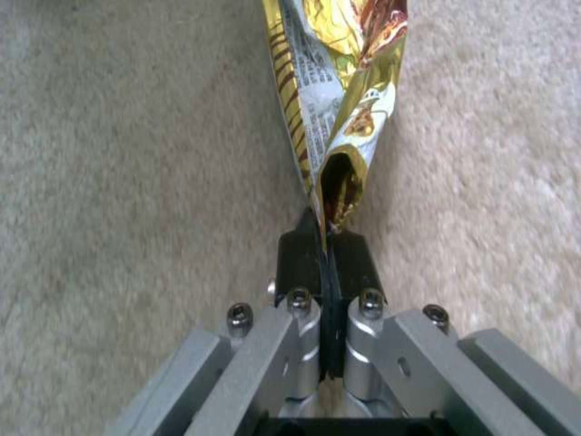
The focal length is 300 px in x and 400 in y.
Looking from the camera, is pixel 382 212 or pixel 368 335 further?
pixel 382 212

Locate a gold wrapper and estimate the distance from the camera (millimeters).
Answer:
[339,91], 132 millimeters

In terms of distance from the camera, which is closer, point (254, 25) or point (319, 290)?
point (319, 290)

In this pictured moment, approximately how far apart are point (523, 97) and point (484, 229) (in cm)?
6.6

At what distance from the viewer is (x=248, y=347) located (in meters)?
0.073

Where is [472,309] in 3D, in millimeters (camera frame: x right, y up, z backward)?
(76, -29, -124)

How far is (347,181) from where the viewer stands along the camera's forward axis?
114mm

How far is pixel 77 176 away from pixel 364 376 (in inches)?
6.05

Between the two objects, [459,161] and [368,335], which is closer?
[368,335]

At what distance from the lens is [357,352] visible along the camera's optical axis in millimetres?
90

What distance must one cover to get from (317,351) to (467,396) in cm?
4.3

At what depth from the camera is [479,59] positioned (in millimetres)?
163

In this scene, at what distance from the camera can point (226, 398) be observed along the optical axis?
61 millimetres

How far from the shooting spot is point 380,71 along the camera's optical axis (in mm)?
118

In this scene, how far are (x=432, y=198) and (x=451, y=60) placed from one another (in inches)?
2.68

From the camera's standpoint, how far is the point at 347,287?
9.7 cm

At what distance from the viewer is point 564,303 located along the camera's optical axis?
124 mm

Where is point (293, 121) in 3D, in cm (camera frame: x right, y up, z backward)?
(0.1, 3.1, -12.5)
